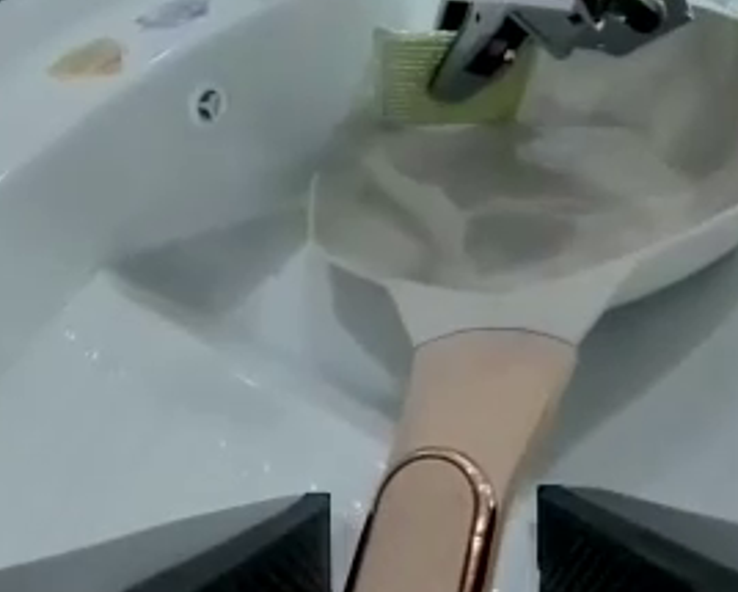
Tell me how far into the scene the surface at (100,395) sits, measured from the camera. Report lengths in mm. 147 millimetres.
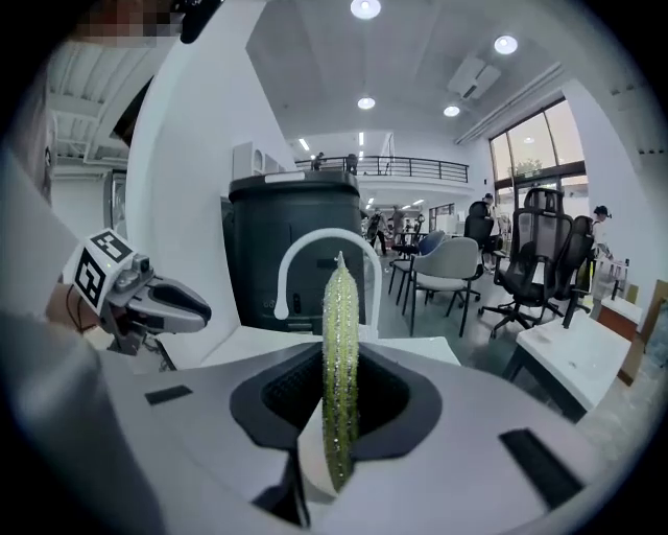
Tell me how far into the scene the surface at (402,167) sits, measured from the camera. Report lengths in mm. 4854 millimetres.
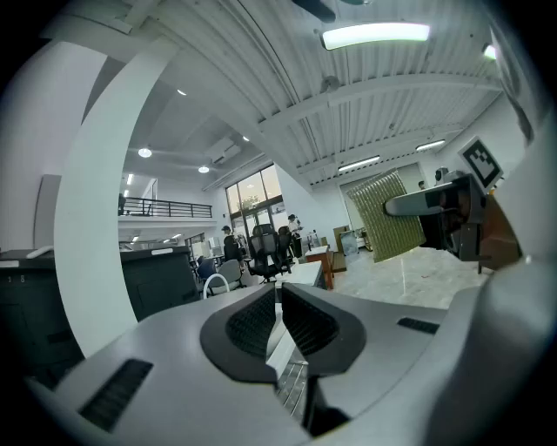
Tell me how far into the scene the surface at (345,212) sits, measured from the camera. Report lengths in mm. 4794 millimetres.
